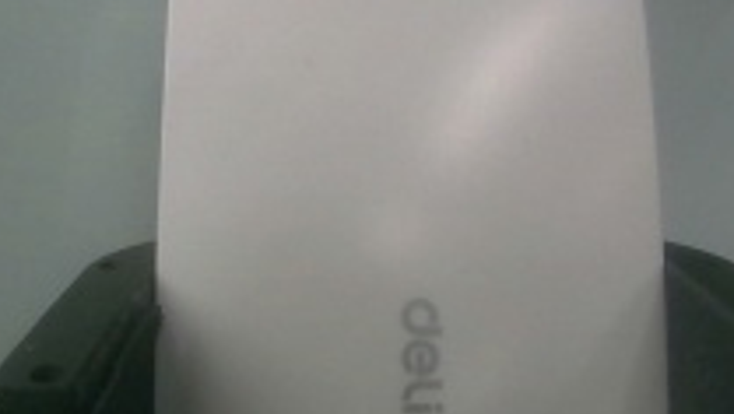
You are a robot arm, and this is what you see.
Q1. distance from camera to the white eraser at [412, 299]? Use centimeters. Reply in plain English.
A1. It's 8.5 cm away.

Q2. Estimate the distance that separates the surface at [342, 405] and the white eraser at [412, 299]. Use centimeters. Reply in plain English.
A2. That's roughly 1.4 cm.

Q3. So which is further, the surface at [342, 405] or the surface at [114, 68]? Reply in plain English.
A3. It would be the surface at [114, 68].

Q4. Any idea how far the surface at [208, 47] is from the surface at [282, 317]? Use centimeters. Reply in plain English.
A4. I'd say 3.3 cm.

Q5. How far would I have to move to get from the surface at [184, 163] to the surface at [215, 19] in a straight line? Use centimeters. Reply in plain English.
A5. Best guess: 1.8 cm.

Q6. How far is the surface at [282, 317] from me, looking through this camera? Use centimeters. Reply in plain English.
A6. About 8.5 cm from the camera.

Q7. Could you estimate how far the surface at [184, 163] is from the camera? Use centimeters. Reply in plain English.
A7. Its depth is about 8.8 cm.

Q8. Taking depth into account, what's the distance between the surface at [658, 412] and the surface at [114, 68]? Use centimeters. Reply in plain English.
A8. 9.0 cm

